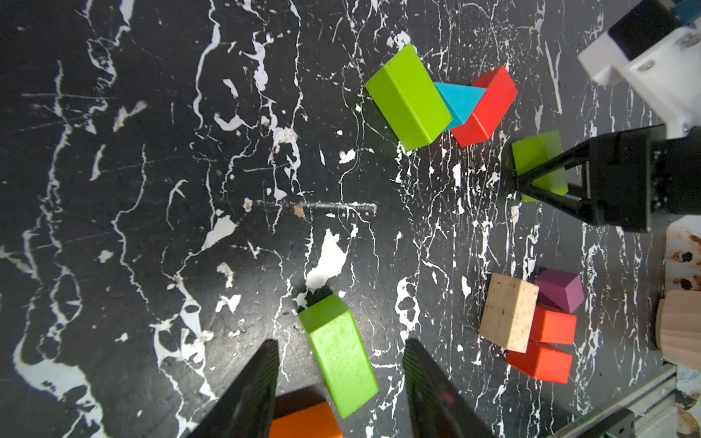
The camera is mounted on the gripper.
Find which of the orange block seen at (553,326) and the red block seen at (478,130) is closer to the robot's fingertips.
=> The answer is the red block.
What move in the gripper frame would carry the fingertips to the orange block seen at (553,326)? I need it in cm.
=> Go 20.5 cm right, 11.0 cm down and 10.4 cm forward.
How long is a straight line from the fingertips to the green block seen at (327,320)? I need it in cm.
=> About 5.5 cm straight-line.
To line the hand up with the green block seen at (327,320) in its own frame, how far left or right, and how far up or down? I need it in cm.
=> In the gripper's frame, pointing the fingers straight at the green block seen at (327,320) calls for a shift of 0.9 cm left and 3.2 cm down.
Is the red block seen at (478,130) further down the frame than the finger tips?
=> No.
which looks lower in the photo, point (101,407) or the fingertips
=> Point (101,407) is lower in the photo.
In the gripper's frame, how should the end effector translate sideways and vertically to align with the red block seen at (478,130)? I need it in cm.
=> To line the gripper up with the red block seen at (478,130) in its own frame, it should move 11.0 cm right and 5.6 cm up.
